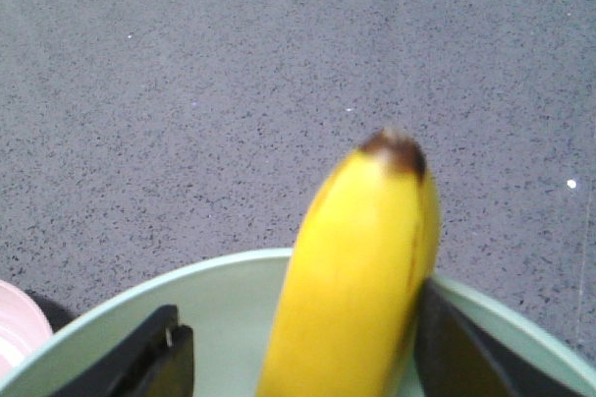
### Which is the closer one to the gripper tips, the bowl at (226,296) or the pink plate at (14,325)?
the bowl

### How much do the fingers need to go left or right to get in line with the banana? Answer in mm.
14 millimetres to the right

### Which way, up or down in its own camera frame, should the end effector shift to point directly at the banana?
up

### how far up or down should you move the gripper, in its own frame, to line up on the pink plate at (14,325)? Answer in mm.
76 millimetres down

